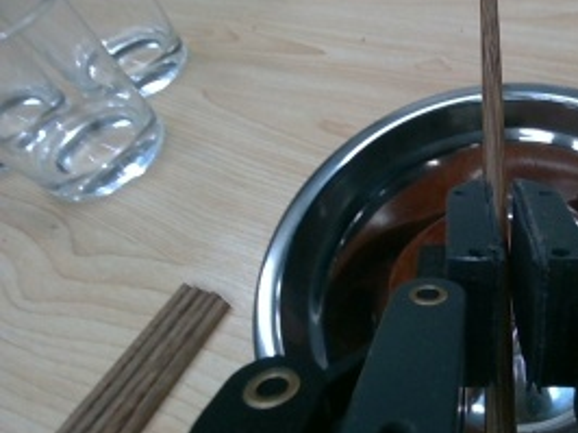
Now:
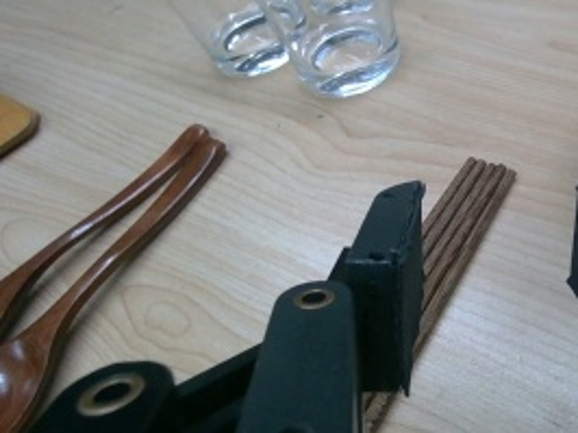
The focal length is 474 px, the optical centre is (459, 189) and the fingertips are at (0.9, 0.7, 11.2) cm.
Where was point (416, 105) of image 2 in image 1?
[159, 209]
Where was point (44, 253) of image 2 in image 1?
out of view
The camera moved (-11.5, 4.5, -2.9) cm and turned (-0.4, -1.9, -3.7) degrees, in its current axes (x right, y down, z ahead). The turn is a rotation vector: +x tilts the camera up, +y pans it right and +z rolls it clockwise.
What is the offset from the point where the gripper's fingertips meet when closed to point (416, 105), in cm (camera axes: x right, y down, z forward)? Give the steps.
Same point in image 1: (159, 209)
Lens distortion: small
With the camera's turn undone = (159, 209) rotated by (0.4, 1.9, 3.7) degrees = (180, 187)
Shift in x = 180 - 416 = -236 px
Pixels from centre = 180 - 459 = -279 px
Depth = (focal length * move right - pixels from centre * move ahead) / shift = (474 * (-11.5) - (-279) * (-2.9)) / (-236) = (-5451 - 809.1) / (-236) = -6260.1 / (-236) = 26.5 cm
Right of the camera = (x - centre x) * depth / focal length = (416 - 459) * 26.5 / 474 = -2.4 cm
Down from the camera = (y - centre y) * depth / focal length = (105 - 189) * 26.5 / 474 = -4.7 cm
Offset = (right, down, depth) - fingertips = (-2.4, -4.7, 26.5) - (0.9, 0.7, 11.2) = (-3.3, -5.4, 15.3) cm
Between the fingers? no
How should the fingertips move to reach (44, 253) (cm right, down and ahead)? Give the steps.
Same point in image 1: out of view, so can't triangulate
Depth by eye ~ 21.9 cm
Right of the camera ~ -19.4 cm
Down from the camera ~ 3.0 cm
Offset = (right, down, depth) - fingertips = (-19.4, 3.0, 21.9) - (0.9, 0.7, 11.2) = (-20.3, 2.3, 10.7) cm
Between the fingers? no
